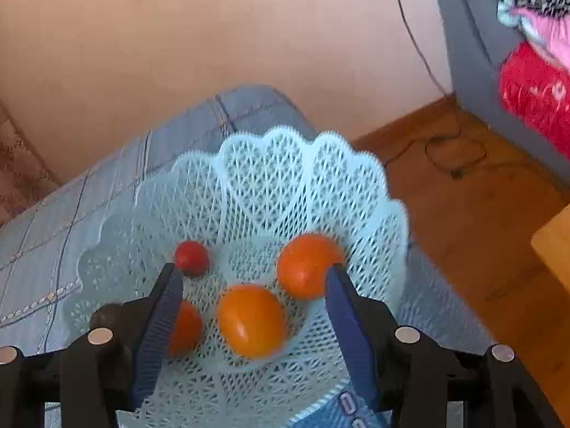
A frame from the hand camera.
Please work out how wide the small red fruit @ [192, 257] is.

0.025 m.

Work out how far the light blue lattice basket @ [243, 200] is from the camera's viewpoint.

0.263 m.

